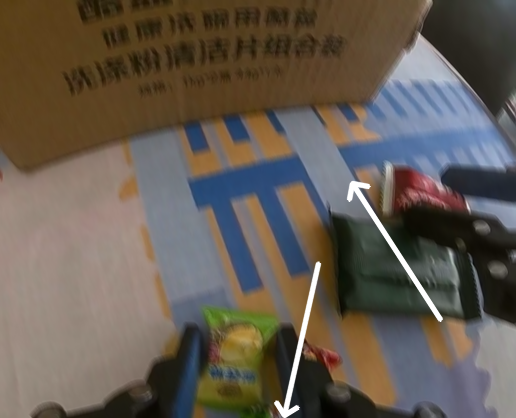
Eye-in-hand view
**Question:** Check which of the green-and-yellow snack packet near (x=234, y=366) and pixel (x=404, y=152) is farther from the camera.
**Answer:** pixel (x=404, y=152)

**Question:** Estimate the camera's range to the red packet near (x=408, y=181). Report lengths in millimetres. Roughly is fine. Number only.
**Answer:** 153

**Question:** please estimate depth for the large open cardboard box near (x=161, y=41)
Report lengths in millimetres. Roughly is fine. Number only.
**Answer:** 111

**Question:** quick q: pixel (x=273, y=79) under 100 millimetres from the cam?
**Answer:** No.

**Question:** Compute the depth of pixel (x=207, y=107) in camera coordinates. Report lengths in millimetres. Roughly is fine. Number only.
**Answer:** 160

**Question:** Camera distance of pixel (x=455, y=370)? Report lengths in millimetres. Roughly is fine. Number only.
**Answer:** 123

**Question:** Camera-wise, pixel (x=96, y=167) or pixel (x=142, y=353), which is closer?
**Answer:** pixel (x=142, y=353)

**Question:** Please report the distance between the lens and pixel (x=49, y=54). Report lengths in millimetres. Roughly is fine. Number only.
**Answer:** 91

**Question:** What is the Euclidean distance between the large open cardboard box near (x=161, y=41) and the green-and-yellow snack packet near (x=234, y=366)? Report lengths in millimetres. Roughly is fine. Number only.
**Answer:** 133

